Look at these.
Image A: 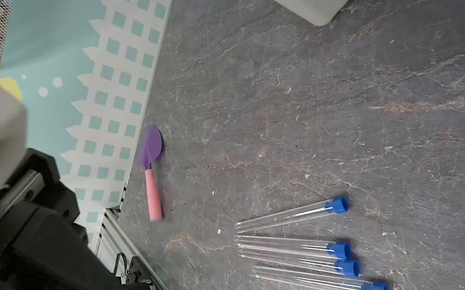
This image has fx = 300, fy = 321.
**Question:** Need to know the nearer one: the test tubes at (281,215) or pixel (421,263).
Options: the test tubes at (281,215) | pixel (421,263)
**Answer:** pixel (421,263)

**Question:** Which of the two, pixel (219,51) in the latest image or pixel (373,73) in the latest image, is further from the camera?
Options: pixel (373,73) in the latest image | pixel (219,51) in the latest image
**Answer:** pixel (219,51) in the latest image

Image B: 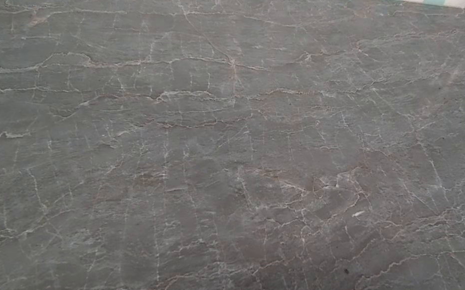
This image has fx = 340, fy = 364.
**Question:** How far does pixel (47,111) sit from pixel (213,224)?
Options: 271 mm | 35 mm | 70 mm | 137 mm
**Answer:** 137 mm

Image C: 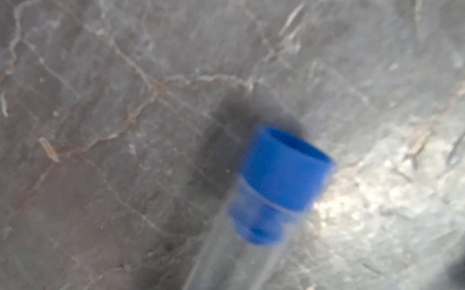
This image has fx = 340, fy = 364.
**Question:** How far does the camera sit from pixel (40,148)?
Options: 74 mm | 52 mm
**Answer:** 74 mm

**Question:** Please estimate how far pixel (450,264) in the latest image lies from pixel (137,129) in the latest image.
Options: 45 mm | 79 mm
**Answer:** 79 mm

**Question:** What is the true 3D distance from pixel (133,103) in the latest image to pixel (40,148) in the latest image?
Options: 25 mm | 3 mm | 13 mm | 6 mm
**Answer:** 25 mm

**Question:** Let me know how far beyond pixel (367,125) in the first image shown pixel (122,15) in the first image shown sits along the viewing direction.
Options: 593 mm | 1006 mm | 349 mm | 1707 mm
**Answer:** 349 mm

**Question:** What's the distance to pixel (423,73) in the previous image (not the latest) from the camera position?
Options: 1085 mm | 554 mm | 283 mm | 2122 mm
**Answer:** 283 mm

